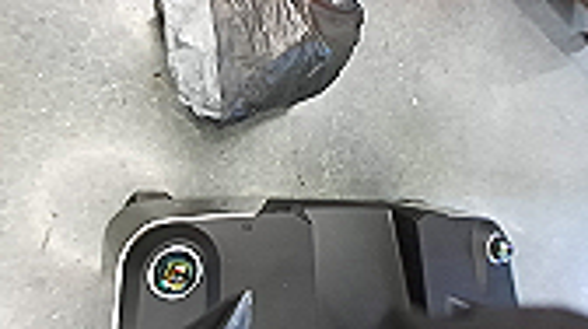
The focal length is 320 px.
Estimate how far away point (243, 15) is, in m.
0.45
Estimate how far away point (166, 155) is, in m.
0.62
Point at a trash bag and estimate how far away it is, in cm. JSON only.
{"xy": [260, 50], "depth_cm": 47.5}
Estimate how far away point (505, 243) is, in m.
0.57
